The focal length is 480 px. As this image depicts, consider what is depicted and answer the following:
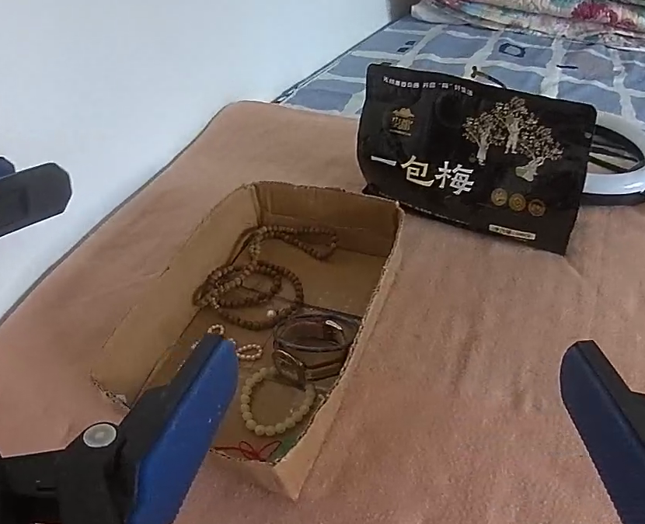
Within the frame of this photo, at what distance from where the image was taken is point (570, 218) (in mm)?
396

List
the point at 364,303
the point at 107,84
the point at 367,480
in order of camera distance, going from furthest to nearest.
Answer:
the point at 107,84, the point at 364,303, the point at 367,480

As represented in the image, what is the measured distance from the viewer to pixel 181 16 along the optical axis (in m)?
0.574

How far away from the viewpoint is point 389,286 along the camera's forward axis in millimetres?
405

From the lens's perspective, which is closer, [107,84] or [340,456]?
[340,456]

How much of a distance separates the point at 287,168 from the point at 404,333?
11.62 inches

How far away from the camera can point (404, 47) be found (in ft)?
3.125

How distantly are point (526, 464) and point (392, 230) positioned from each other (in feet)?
0.775

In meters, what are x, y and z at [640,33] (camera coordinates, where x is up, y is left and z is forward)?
(0.528, -0.737, 0.844)

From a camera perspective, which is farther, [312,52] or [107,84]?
[312,52]

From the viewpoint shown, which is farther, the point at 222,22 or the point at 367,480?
the point at 222,22

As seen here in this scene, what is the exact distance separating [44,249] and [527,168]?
21.10 inches

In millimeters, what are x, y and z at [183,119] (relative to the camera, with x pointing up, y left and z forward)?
(198, 205, 647)

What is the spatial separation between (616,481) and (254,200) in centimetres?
43.6

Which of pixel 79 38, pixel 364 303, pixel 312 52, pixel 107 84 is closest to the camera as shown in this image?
pixel 364 303

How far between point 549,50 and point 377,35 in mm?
408

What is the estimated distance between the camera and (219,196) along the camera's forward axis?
0.567m

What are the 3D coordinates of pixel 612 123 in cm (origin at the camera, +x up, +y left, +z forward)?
(19.8, -42.1, 58.4)

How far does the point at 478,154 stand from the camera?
43.2 cm

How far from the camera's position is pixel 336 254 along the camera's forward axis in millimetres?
461

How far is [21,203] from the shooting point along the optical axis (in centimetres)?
14.1

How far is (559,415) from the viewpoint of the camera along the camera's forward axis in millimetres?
308

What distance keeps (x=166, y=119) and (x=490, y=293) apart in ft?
1.574
